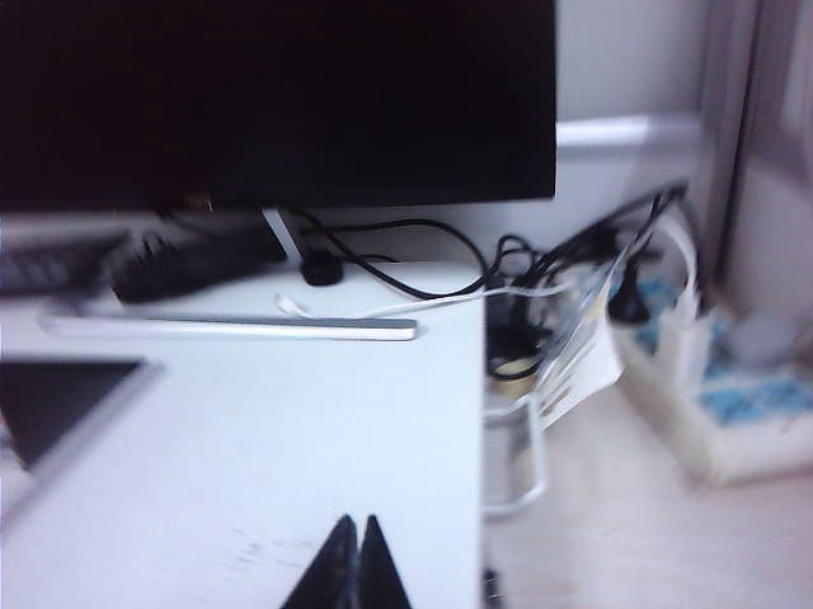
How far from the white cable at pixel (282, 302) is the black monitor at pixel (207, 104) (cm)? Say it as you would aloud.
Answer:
Sixteen centimetres.
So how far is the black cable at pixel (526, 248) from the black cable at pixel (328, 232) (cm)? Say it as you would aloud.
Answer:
Twenty centimetres.
